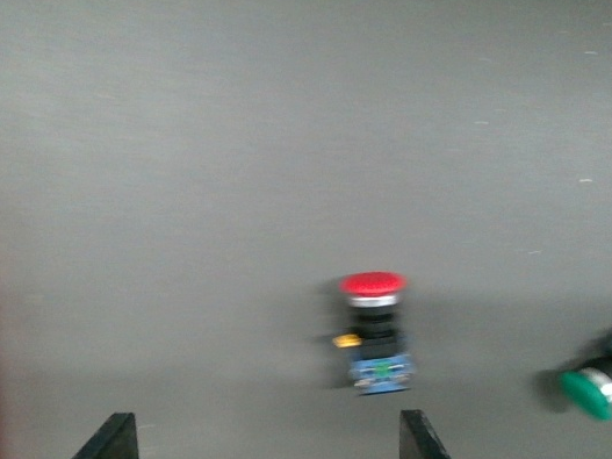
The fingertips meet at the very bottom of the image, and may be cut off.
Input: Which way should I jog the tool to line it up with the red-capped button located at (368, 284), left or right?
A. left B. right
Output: B
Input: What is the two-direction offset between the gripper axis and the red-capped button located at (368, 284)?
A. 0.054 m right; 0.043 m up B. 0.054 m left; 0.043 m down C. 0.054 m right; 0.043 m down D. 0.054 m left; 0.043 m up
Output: A
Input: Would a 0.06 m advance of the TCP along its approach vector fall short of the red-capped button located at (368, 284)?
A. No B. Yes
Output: B
